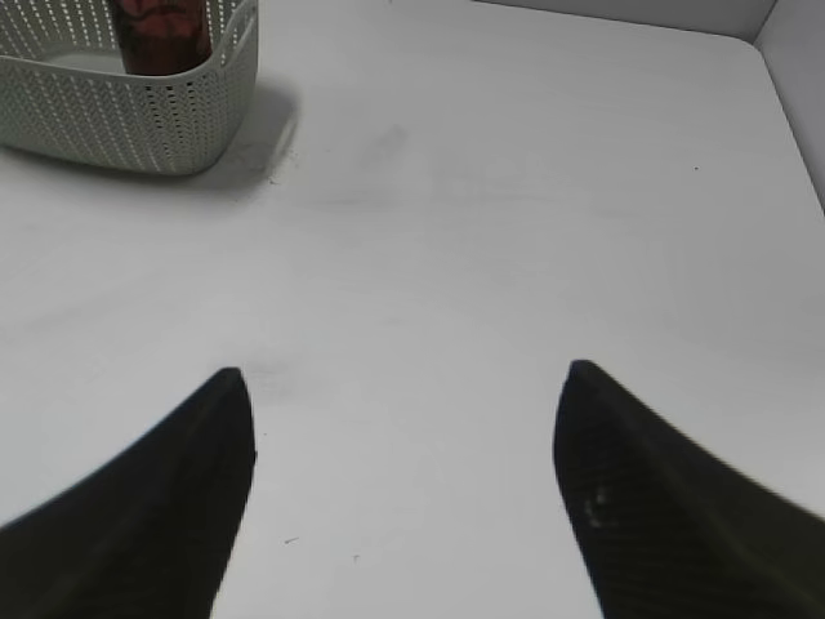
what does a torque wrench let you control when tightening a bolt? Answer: how much twisting force you apply
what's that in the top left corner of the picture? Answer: it's a pale plastic basket with lots of little holes in it.
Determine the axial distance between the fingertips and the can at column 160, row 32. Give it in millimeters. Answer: 308 millimeters
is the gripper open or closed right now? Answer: it's open, with a wide gap between the two dark fingers.
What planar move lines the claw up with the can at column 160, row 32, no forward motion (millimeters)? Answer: 140 millimeters to the left / 54 millimeters up
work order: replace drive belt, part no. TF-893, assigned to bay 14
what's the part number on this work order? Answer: the part number is TF-893.
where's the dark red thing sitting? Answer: in the perforated basket
